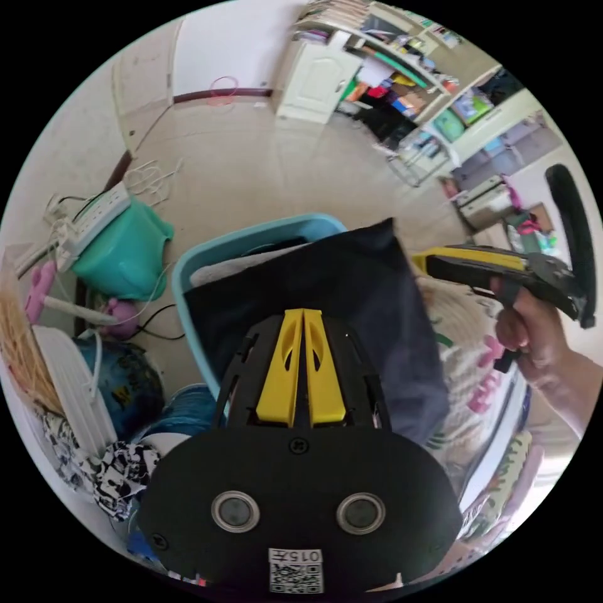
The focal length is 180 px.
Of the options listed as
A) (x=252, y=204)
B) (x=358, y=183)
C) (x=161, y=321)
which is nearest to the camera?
(x=161, y=321)

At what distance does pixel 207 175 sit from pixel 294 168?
53.7cm

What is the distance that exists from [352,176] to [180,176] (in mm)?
1155

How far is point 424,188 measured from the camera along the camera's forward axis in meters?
1.462

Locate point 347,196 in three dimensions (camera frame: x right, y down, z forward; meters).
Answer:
(0.285, -0.736, 1.006)

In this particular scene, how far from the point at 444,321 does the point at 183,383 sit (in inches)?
33.14

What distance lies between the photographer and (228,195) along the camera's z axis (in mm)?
742

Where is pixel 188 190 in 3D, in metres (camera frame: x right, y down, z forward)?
(-0.598, -0.608, 0.672)

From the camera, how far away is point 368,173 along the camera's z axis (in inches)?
45.62

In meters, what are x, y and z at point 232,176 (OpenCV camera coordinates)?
(-0.398, -0.725, 0.765)

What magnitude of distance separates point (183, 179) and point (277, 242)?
773 mm

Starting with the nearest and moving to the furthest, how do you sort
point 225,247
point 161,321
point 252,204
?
point 225,247, point 161,321, point 252,204

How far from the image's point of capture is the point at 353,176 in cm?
108.4

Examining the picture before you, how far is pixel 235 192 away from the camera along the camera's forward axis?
0.757 m

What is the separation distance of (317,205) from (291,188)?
18.2cm

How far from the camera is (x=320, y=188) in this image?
94.6cm

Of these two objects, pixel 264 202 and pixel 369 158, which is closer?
pixel 264 202

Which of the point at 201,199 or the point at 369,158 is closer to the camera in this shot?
the point at 201,199

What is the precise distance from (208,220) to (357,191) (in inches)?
39.15

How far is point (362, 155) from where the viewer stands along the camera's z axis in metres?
1.205

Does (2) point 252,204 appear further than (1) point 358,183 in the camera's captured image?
No

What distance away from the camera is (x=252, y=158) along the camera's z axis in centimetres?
82.9

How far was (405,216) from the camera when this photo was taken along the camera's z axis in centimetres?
119.5
